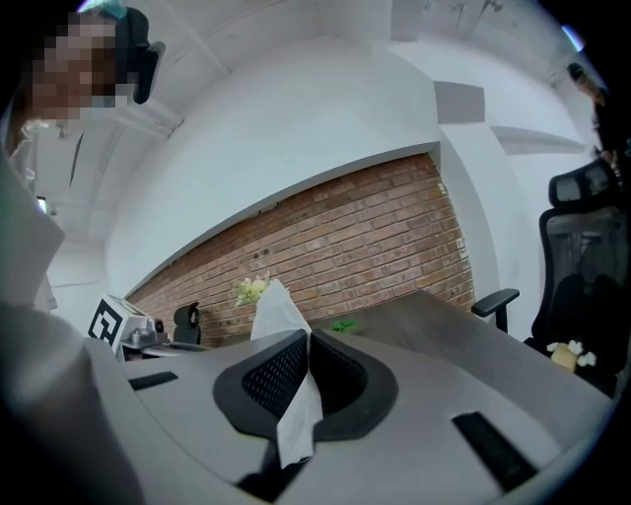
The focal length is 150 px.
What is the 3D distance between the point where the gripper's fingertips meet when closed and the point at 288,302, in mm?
22

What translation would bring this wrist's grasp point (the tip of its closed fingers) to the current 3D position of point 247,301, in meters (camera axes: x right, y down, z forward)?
(-0.290, 0.152, 0.547)

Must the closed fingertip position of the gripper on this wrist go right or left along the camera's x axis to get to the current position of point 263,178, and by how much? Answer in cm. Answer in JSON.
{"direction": "left", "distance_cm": 23.3}

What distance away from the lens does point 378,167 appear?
0.690 metres

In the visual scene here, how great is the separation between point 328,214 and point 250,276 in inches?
22.72

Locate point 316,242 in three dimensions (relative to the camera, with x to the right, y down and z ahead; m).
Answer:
(0.028, -0.080, 0.771)

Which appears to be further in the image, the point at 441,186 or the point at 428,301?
the point at 441,186

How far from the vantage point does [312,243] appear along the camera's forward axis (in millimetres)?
777

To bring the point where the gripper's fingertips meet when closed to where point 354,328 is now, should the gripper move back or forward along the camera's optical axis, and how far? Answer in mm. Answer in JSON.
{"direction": "forward", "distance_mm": 443}

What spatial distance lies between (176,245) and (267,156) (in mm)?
860

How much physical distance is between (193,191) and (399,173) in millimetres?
1262

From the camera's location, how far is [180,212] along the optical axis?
0.827 metres

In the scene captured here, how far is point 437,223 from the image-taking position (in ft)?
2.068

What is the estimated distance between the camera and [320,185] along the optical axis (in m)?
0.760

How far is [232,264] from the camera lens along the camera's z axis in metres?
0.890

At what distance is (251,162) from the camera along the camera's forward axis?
694 mm

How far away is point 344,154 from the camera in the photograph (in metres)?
0.597

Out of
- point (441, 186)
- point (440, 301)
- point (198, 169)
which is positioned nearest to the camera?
point (440, 301)

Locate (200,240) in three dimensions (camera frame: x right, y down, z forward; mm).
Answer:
(-728, -114, 847)

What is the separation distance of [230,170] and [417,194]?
103.9cm

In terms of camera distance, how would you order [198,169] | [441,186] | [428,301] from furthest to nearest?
[198,169]
[441,186]
[428,301]

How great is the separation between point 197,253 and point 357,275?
111.7 cm

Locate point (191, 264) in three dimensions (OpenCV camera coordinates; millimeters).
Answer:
(-934, 57, 983)

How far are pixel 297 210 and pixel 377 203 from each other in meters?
0.423

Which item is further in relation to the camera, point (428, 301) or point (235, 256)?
point (235, 256)

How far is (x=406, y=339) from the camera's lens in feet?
1.190

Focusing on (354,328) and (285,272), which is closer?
(354,328)
